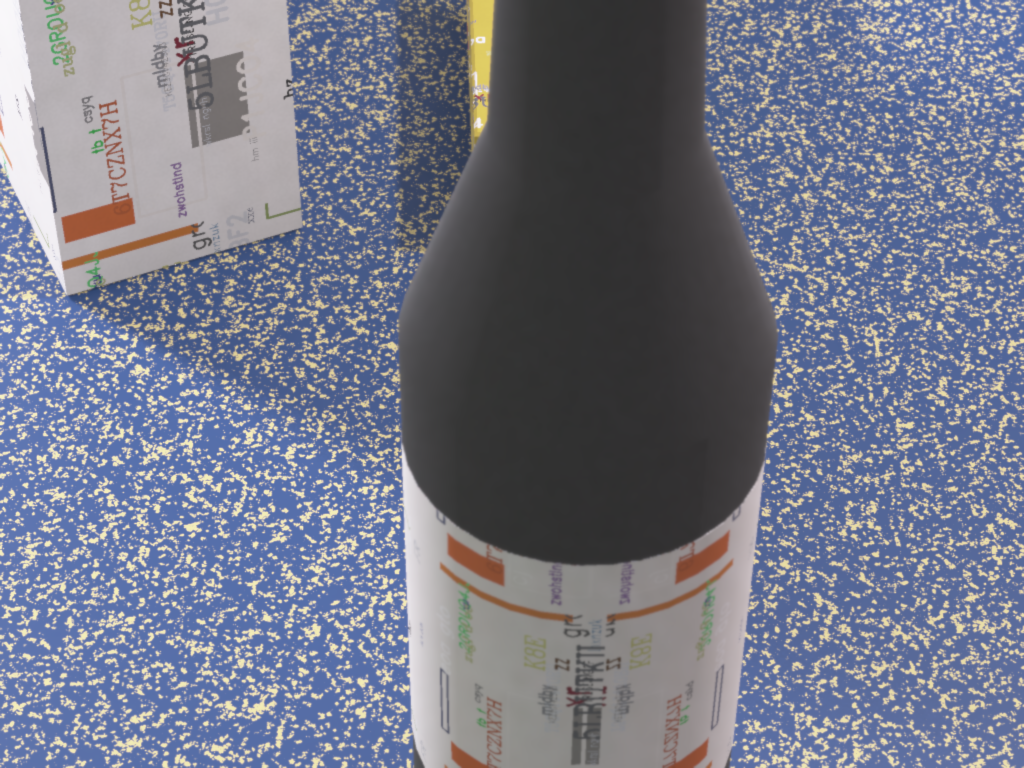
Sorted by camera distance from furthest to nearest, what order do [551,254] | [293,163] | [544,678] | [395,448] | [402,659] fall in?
[293,163], [395,448], [402,659], [544,678], [551,254]

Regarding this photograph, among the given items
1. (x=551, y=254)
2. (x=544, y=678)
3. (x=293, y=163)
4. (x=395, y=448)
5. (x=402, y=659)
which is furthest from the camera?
(x=293, y=163)

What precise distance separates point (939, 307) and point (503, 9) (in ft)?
0.921

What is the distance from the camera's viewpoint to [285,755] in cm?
49.3

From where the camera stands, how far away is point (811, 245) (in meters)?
0.608

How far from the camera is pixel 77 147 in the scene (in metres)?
0.564

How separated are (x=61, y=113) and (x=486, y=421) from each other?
227 mm

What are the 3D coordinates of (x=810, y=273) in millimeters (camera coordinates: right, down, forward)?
(74, -27, 600)

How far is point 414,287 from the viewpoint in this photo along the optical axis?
37.8 cm

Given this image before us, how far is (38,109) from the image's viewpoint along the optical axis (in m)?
0.552

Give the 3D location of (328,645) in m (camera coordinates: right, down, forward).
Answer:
(-0.039, 0.055, 0.514)

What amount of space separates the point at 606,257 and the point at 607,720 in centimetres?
9.4

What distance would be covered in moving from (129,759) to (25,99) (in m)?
0.162

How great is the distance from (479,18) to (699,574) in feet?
0.847

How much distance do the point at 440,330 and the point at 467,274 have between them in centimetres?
1.2

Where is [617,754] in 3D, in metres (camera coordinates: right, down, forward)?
(0.018, 0.063, 0.412)

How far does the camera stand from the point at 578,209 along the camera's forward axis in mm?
345

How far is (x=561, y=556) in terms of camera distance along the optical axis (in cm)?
37.7

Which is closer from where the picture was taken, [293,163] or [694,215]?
[694,215]

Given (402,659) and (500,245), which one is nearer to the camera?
(500,245)

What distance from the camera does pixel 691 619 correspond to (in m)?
0.395

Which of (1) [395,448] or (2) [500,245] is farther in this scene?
(1) [395,448]

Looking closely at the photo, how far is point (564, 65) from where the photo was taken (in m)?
0.330
